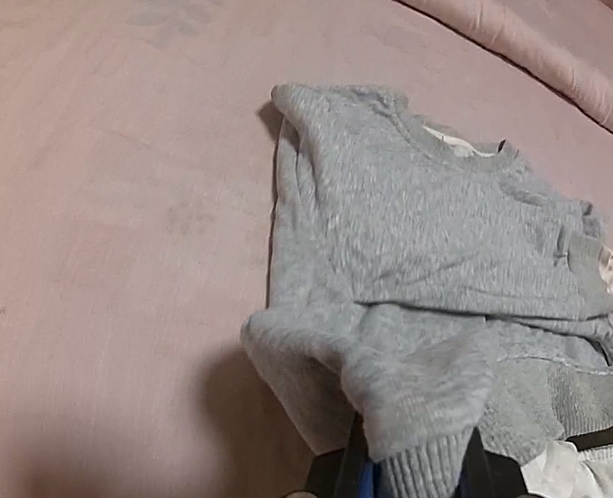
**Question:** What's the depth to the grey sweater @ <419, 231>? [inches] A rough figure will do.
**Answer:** 13 inches.

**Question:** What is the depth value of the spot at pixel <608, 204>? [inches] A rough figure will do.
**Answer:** 21 inches.

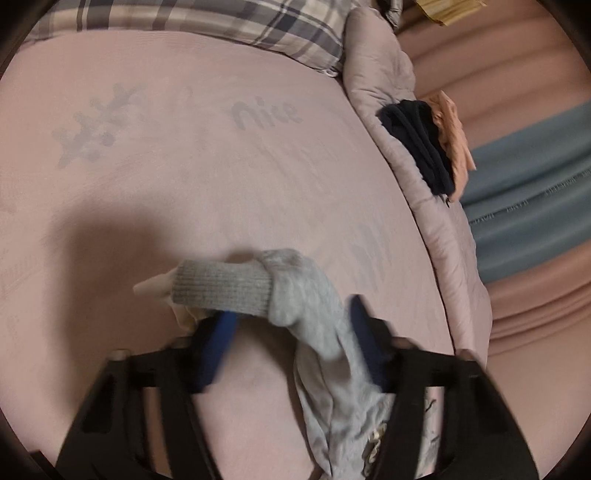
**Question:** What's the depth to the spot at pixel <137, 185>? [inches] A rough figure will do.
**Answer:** 5 inches.

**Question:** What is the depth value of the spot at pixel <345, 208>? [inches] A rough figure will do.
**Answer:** 12 inches.

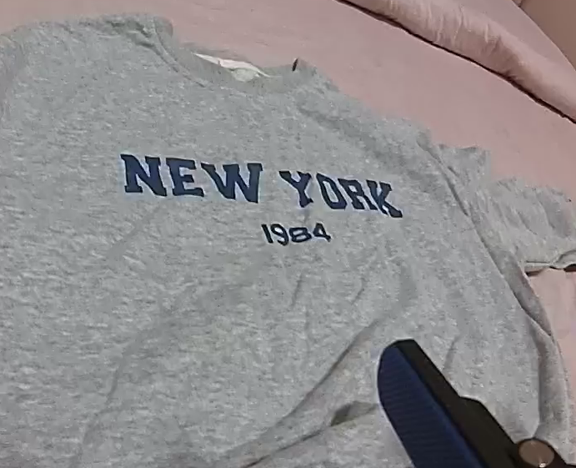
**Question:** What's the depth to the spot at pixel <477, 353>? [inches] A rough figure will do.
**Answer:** 13 inches.

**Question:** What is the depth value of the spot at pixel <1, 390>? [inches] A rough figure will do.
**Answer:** 7 inches.

